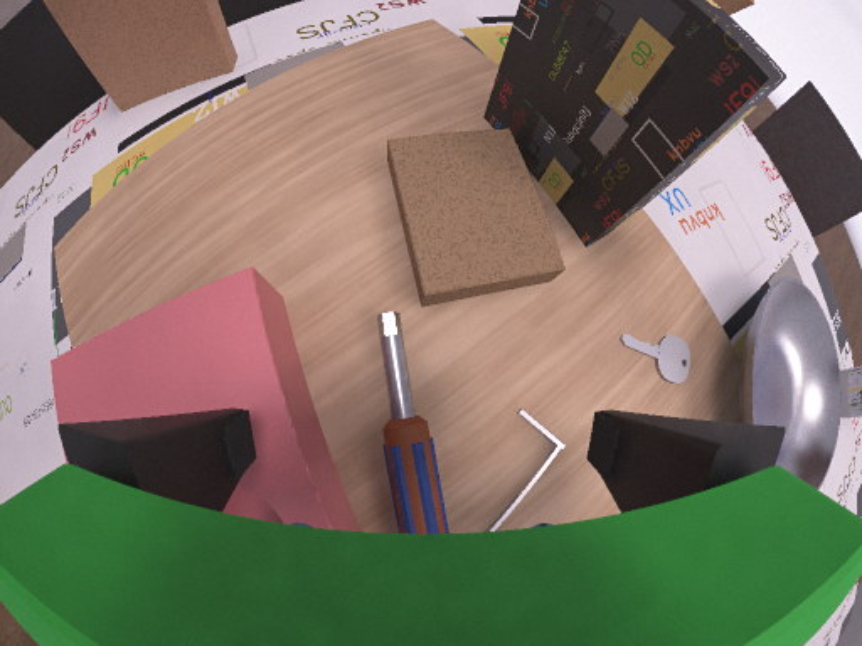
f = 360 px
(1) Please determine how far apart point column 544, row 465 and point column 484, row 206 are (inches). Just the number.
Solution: 4.8
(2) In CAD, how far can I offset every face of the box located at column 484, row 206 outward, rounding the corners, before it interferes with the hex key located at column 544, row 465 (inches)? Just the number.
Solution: 2.2
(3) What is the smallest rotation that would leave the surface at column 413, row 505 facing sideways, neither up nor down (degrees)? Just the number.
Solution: 82
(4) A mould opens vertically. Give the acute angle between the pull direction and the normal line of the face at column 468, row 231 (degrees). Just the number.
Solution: 0
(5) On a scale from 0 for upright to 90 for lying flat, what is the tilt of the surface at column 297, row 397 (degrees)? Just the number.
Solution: 0
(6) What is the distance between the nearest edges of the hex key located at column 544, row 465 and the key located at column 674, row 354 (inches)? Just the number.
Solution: 2.4
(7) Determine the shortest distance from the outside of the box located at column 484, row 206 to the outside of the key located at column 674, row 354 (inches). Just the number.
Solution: 1.9
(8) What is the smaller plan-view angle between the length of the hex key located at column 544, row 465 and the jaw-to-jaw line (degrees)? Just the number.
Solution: 50
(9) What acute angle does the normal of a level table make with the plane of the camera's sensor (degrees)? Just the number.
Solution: 76
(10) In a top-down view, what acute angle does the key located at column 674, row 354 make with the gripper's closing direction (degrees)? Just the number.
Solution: 18
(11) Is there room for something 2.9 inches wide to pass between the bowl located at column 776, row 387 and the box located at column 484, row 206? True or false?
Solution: true
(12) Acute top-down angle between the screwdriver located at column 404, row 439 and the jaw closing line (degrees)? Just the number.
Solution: 81
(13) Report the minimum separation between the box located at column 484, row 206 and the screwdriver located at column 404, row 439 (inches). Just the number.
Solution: 0.4
